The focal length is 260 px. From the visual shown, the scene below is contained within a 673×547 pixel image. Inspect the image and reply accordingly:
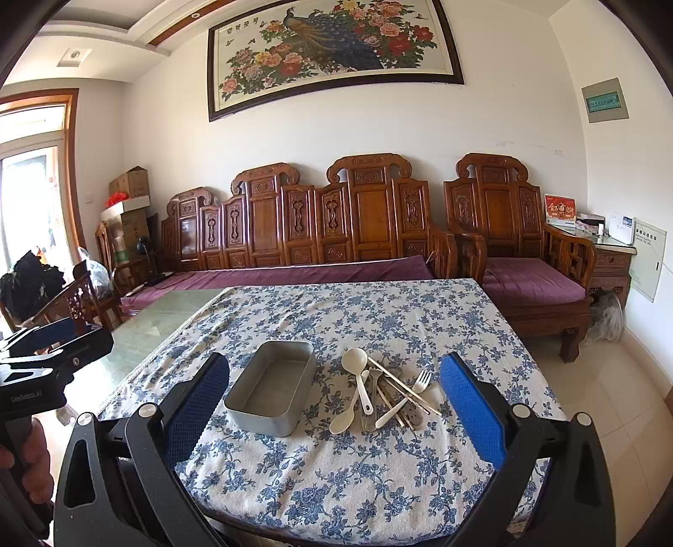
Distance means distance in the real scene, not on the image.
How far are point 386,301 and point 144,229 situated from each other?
2127 millimetres

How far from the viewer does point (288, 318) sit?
75.2 cm

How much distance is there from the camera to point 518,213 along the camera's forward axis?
1.29 meters

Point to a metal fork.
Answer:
(421, 381)

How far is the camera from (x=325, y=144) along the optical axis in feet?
4.91

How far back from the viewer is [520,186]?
49.54 inches

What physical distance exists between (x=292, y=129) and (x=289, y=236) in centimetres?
73.5

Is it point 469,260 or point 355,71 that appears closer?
point 469,260

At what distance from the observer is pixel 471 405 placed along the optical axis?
7.8 centimetres

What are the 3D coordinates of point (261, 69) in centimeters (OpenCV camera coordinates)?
(-52.5, -152.9, 132.0)

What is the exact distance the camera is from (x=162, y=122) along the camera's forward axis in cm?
158.4

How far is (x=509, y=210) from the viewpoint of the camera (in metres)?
1.31

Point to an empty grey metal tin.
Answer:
(271, 386)

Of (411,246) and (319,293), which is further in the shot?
(411,246)

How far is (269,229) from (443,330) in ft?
4.48

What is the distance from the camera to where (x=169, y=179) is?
1770 millimetres

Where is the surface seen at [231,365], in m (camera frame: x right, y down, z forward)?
(-0.247, 0.194, 0.563)

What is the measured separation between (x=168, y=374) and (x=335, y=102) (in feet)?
5.56

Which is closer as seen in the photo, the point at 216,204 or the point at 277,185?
the point at 277,185
